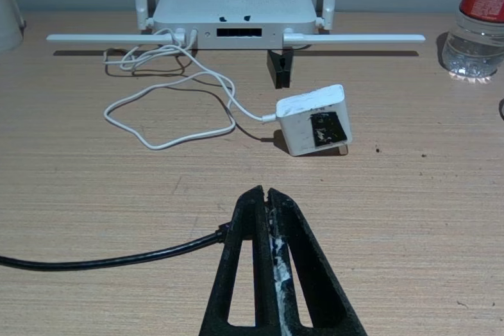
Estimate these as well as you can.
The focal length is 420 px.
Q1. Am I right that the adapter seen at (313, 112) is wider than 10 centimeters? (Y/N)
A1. N.

